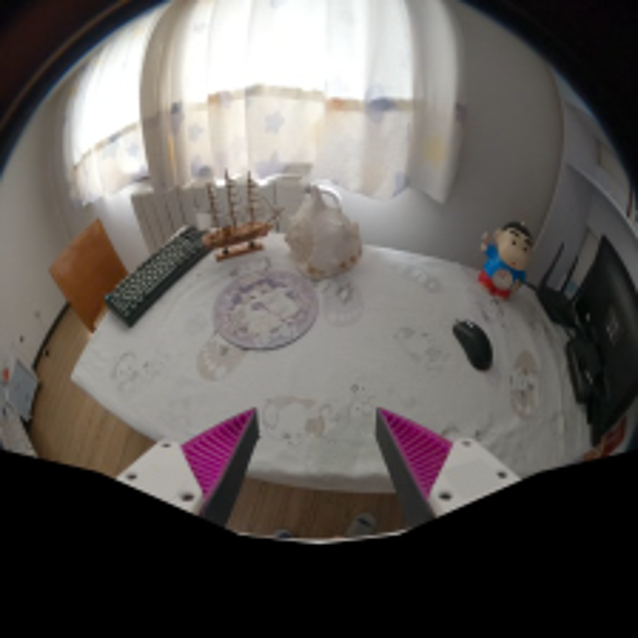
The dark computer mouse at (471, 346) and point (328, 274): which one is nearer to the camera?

The dark computer mouse at (471, 346).

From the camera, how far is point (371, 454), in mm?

~335 millimetres.

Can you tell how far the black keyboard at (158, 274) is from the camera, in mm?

~513 millimetres.

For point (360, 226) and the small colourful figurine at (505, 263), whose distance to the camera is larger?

Point (360, 226).

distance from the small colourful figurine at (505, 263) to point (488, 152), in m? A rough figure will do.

~0.43 metres.

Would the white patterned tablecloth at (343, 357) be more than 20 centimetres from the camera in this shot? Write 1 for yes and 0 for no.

1

